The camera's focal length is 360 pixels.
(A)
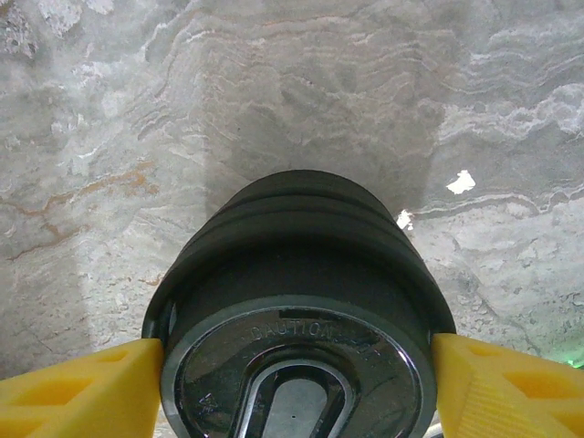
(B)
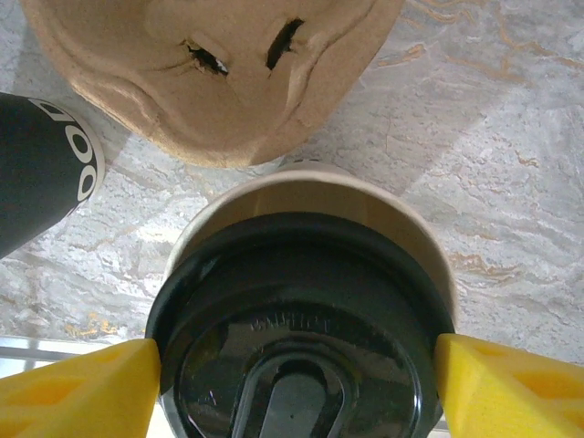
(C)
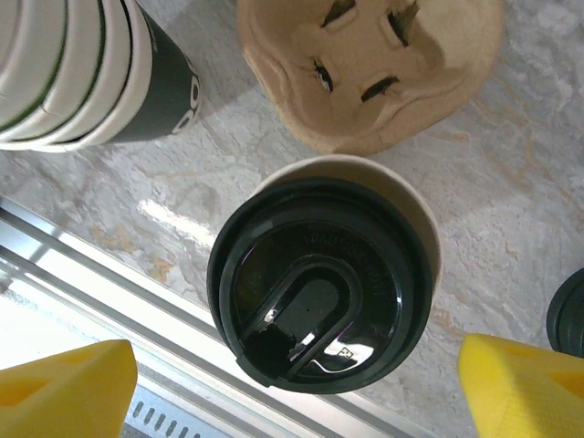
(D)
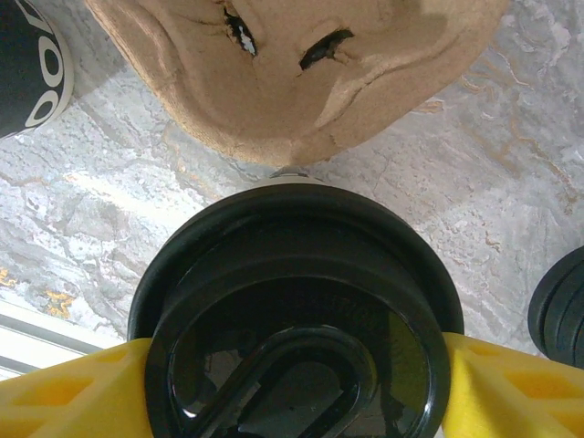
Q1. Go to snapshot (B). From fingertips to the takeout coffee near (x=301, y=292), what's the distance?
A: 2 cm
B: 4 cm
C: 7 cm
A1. A: 2 cm

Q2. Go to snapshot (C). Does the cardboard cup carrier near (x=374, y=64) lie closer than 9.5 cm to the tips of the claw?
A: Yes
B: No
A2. B: No

